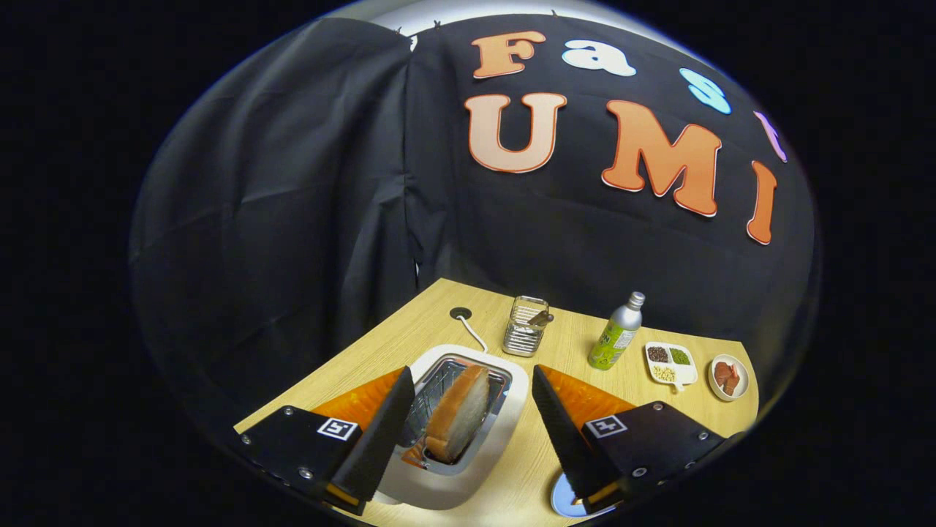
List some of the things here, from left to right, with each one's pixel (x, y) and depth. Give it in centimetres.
orange letter: [485, 147]; 65.0 cm
green silver bottle: [625, 321]; 34.5 cm

